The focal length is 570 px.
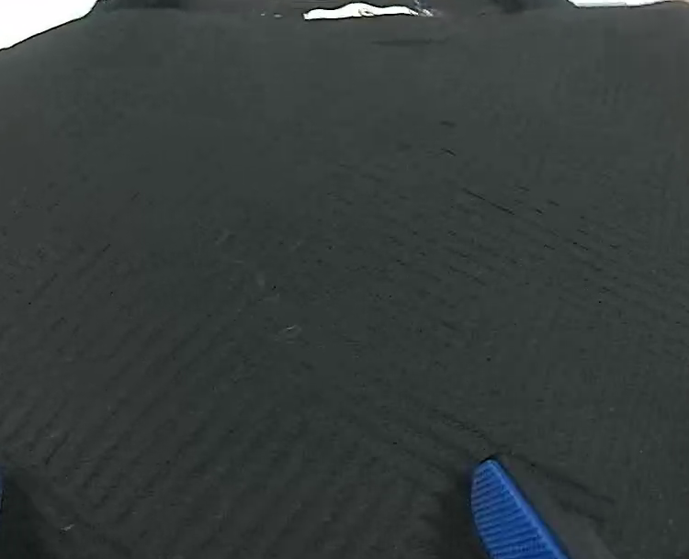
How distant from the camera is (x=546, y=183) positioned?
16.9 centimetres

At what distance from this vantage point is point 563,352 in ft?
0.447

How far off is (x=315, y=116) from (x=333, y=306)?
0.069 m

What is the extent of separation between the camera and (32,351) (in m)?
0.118

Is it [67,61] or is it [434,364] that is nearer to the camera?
[434,364]

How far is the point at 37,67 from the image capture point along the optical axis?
0.174 m

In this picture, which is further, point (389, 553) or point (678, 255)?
point (678, 255)

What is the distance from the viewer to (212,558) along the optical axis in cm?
9.9

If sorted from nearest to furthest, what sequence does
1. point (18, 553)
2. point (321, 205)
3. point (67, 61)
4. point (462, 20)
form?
point (18, 553)
point (321, 205)
point (67, 61)
point (462, 20)

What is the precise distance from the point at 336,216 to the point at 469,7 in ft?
0.509

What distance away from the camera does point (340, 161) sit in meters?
0.164

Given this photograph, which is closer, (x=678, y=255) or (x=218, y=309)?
(x=218, y=309)

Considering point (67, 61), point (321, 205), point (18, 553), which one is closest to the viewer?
point (18, 553)

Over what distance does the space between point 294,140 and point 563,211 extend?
0.084 metres

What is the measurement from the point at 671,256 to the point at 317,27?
152mm

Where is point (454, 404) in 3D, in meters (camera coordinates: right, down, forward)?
(0.025, 0.028, 0.125)

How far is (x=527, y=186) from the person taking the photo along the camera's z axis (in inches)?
6.57

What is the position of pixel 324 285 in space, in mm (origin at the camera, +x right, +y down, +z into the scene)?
(-5, 1, 139)

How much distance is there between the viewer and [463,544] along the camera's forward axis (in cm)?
10.7

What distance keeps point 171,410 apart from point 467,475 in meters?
0.066

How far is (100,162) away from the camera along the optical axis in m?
0.153

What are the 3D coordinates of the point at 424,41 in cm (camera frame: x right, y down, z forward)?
(3.5, -9.3, 21.0)
